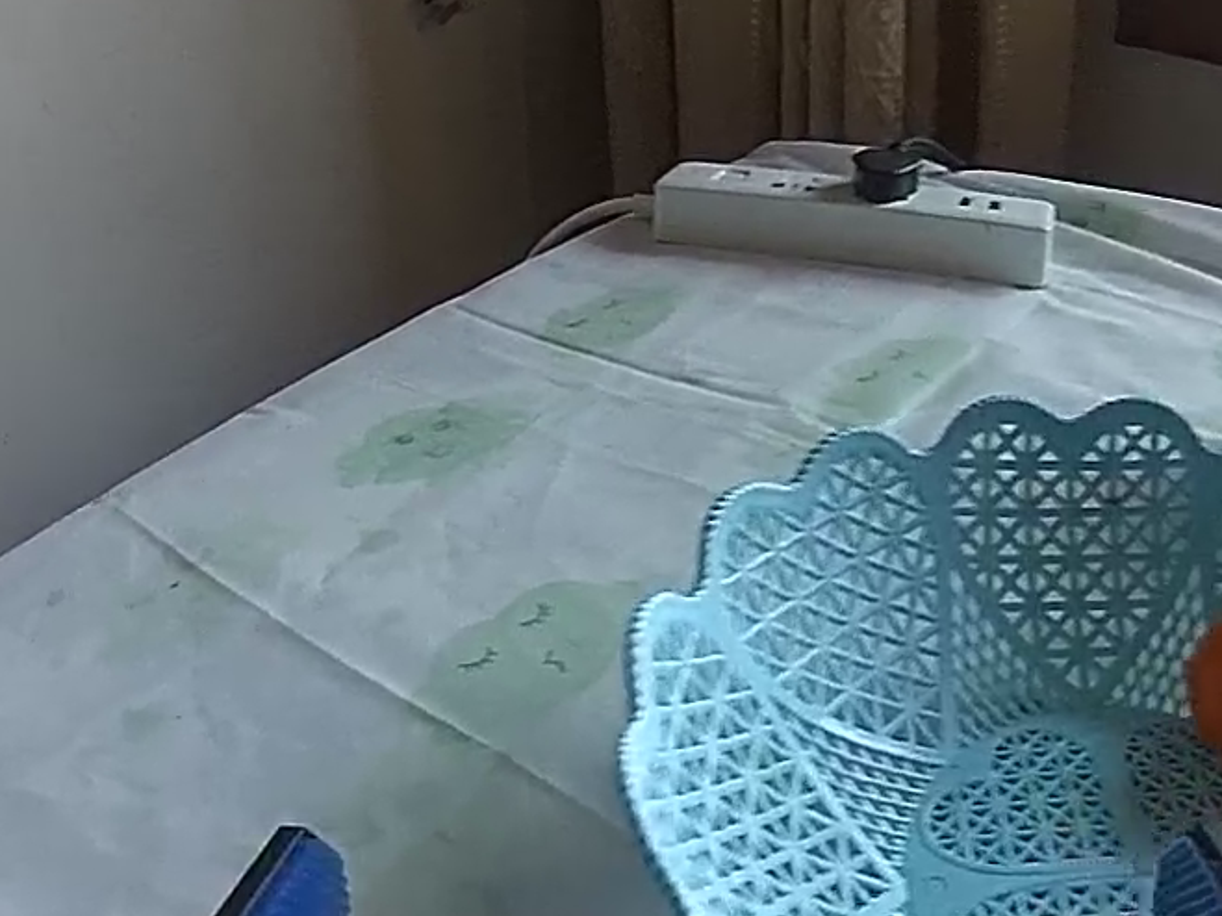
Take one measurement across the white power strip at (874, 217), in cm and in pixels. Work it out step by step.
Physical span ≈ 18.4 cm
Edge pixels: (655, 191), (1049, 239)
Span in pixels = √((1049 - 655)² + (239 - 191)²) = 397 px
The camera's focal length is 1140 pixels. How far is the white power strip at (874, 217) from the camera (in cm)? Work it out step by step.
Distance from the camera = focal length · physical span / span in pixels = 1140 · 18.4 / 397 = 52.8 cm
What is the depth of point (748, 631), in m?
0.240
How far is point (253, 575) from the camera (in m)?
0.312
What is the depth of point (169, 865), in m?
0.224
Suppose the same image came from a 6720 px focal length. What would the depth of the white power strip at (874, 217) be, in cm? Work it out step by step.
Distance from the camera = focal length · physical span / span in pixels = 6720 · 18.4 / 397 = 311.5 cm
